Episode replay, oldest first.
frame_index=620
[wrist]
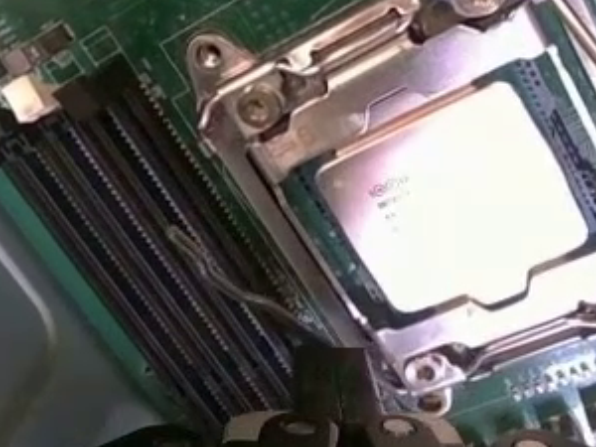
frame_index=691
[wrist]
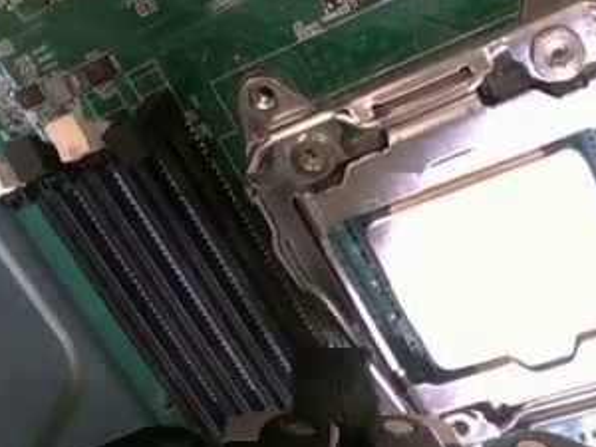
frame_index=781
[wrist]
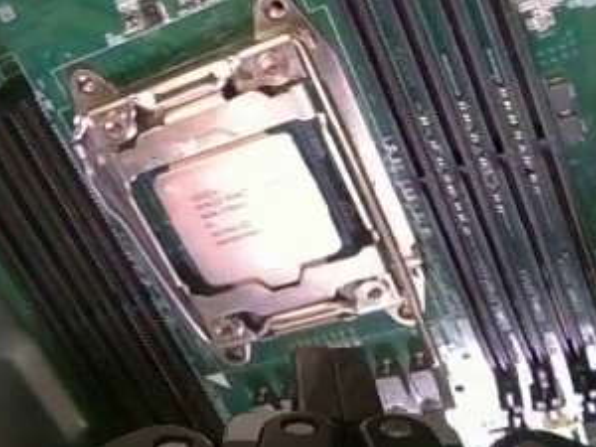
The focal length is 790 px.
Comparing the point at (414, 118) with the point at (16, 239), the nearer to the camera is the point at (414, 118).
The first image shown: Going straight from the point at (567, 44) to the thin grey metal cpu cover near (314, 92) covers 4.6 centimetres.
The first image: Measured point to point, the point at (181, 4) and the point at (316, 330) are 7.8 centimetres apart.
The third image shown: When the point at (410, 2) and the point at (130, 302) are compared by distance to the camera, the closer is the point at (410, 2).
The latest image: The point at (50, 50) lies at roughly 20.2 centimetres from the camera.
